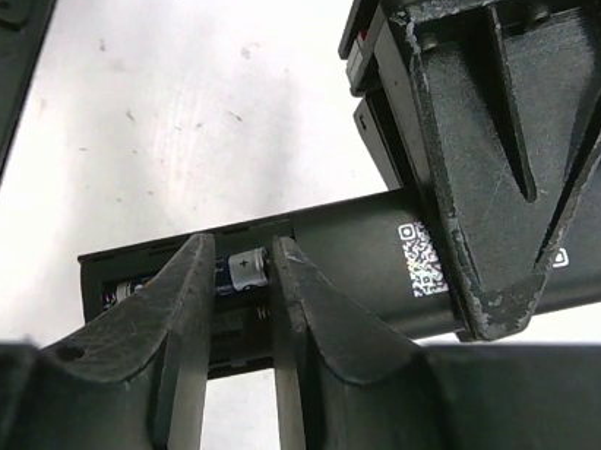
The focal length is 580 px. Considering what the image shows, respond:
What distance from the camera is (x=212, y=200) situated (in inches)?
15.53

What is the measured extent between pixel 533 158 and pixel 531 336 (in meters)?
0.400

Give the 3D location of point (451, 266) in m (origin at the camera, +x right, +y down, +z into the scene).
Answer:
(0.036, 0.010, 0.143)

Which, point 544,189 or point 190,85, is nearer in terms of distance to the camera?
point 544,189

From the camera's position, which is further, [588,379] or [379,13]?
[379,13]

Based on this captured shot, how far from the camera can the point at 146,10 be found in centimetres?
39.2

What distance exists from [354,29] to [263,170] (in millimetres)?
258

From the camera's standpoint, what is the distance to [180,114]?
0.393m

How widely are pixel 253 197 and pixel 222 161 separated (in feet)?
0.111

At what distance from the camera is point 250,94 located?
419 millimetres

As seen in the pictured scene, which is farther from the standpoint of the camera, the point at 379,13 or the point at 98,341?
the point at 379,13

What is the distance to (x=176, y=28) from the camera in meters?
0.400

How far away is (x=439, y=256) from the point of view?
0.481 feet

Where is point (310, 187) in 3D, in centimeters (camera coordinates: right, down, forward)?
(0.7, -2.8, 43.0)

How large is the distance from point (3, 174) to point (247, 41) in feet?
0.654

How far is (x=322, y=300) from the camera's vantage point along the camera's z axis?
0.101m

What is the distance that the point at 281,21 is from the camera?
44.1 centimetres

